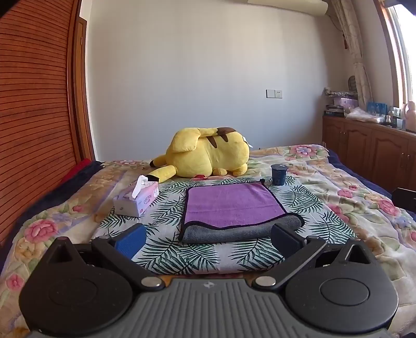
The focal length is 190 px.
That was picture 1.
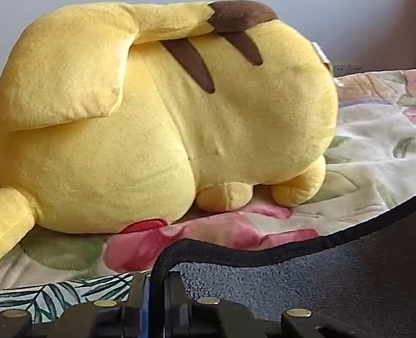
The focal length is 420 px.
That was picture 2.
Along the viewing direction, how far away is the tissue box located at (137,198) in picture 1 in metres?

~0.51 m

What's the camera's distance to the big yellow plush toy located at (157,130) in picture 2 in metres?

~0.38 m

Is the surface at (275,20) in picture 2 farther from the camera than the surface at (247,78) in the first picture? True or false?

False

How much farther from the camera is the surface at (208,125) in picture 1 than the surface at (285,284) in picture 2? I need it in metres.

1.60 m

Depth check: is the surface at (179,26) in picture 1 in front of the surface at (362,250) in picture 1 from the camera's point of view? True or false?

False

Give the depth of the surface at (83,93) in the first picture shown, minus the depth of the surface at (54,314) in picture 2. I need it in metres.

1.23 m

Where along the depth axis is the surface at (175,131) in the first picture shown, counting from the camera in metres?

~1.81 m

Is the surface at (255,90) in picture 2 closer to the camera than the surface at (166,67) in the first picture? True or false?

True

